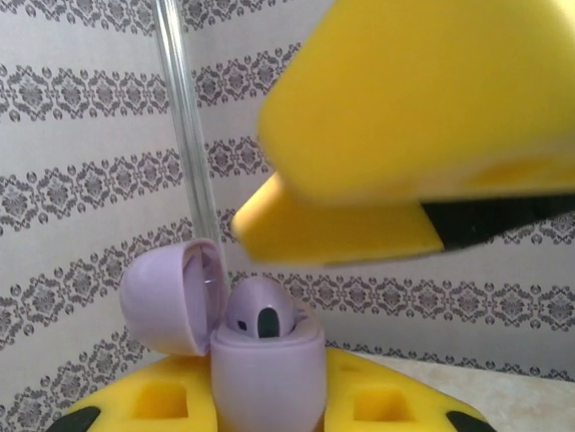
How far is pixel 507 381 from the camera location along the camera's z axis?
54.3cm

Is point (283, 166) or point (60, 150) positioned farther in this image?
point (60, 150)

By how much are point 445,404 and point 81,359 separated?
61.5 centimetres

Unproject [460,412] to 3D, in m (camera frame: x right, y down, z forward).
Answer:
(0.027, 0.031, 0.062)

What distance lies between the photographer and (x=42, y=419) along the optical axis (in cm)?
49.8

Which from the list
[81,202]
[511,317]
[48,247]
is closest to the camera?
[48,247]

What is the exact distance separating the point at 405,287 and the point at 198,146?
45.5cm

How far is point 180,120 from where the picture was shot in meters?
0.74

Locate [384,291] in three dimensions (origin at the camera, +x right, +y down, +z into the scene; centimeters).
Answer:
(16.5, 12.9, 68.1)

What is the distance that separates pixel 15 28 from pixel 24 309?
0.36m

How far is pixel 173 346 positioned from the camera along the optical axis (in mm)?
67

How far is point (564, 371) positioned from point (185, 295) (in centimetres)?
70.9

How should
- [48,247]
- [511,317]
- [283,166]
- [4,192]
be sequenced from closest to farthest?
[283,166]
[4,192]
[48,247]
[511,317]

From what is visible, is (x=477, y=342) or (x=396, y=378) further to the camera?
(x=477, y=342)

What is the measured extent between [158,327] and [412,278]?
2.090ft

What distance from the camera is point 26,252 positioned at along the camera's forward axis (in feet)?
1.61

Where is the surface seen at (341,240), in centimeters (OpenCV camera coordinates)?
(1.5, 0.7, 10.9)

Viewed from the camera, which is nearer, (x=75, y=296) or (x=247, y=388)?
(x=247, y=388)

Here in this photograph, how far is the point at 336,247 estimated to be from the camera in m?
0.11

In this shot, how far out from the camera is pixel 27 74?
500 mm

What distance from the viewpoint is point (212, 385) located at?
0.06m

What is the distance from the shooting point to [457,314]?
2.092 ft

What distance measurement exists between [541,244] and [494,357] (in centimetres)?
19.7
